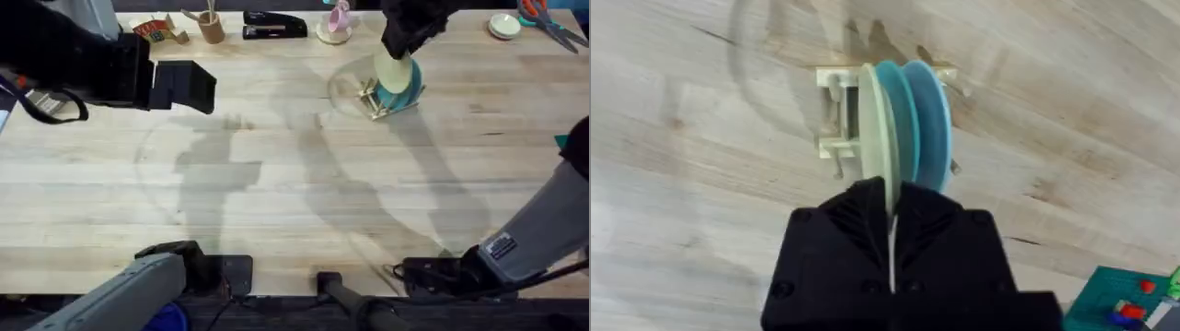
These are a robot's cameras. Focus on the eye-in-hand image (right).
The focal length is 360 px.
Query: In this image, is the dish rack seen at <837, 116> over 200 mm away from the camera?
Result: Yes
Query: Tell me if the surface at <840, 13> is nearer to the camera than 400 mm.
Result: Yes
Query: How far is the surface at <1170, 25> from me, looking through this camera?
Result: 361 mm
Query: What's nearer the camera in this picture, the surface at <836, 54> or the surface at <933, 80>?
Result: The surface at <933, 80>
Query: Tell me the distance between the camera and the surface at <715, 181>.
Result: 341 mm
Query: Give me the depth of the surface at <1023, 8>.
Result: 326 mm
